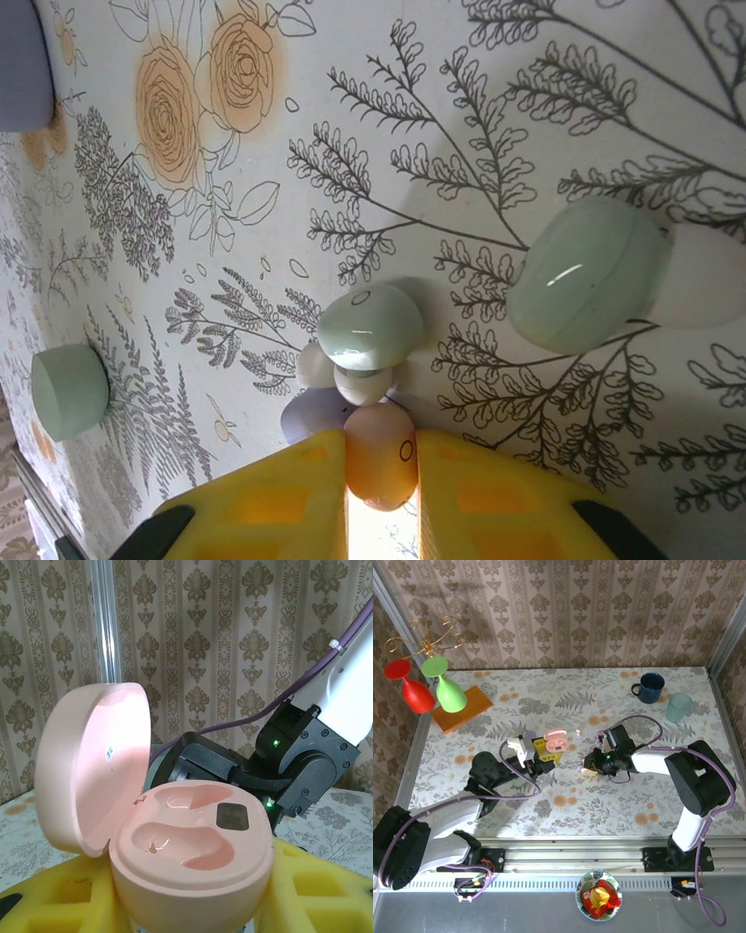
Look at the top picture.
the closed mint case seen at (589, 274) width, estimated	1.5 centimeters
